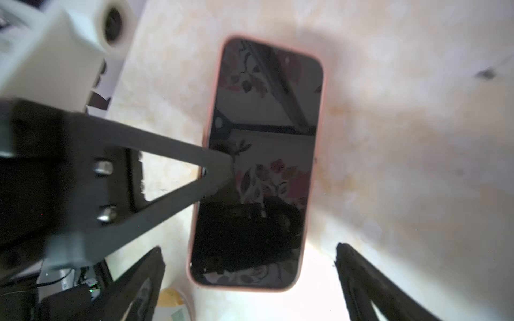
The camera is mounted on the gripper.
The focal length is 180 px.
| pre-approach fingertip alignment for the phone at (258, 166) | 0.4 cm to the right, then 2.8 cm up. |
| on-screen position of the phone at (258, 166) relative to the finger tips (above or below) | Above. |
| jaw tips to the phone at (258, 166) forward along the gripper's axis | 4.0 cm. |
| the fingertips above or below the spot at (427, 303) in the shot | Above. |
